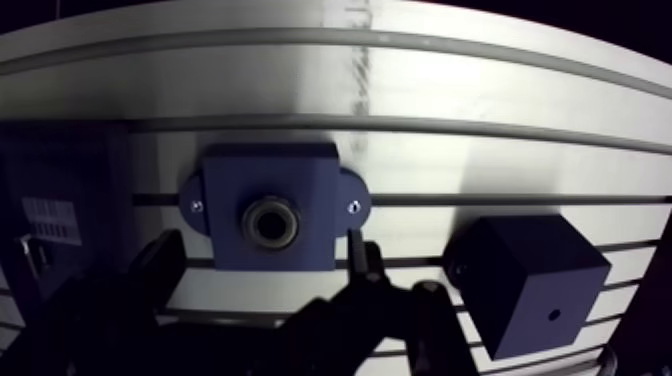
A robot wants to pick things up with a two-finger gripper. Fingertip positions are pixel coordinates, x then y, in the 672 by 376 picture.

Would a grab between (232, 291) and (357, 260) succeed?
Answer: No

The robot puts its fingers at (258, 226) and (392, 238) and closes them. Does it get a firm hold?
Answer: No

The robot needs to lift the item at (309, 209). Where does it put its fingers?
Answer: [[201, 203], [348, 204]]

